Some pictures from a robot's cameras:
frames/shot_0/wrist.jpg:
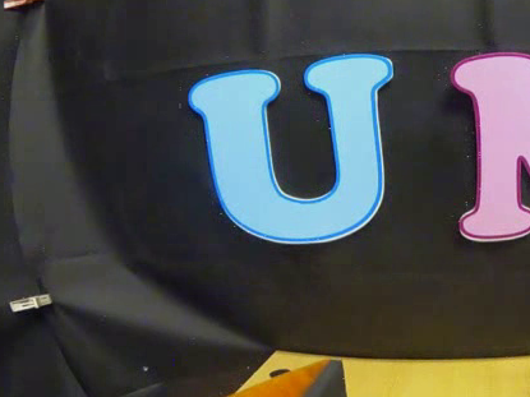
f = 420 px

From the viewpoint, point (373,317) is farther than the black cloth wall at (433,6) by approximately 19.4 cm.
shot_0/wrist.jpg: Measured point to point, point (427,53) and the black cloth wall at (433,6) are 7.9 cm apart.
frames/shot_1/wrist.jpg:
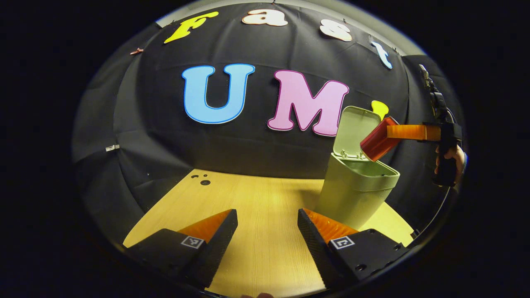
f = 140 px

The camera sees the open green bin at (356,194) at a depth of 27.9 cm.
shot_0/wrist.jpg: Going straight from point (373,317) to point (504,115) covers 43.6 cm.
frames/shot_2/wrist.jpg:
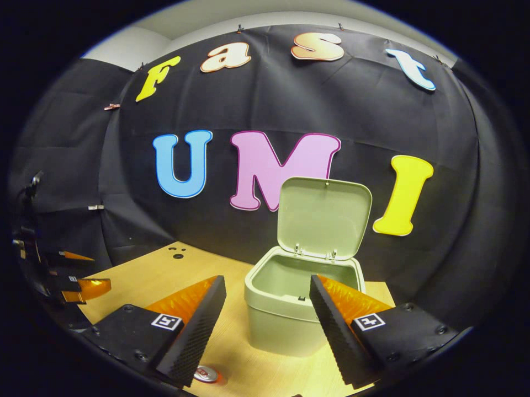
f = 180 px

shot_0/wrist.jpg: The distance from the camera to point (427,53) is 49.0 cm.
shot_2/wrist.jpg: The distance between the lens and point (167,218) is 78.6 cm.
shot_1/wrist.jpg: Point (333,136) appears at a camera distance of 57.2 cm.
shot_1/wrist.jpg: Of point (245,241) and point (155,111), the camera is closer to point (245,241).
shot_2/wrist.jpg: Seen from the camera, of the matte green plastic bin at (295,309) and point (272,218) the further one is point (272,218).
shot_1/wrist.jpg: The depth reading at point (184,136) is 55.6 cm.
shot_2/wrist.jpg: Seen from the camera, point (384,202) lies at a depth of 46.0 cm.
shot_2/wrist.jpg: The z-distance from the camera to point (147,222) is 83.3 cm.
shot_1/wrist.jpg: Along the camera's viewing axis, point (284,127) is 55.6 cm out.
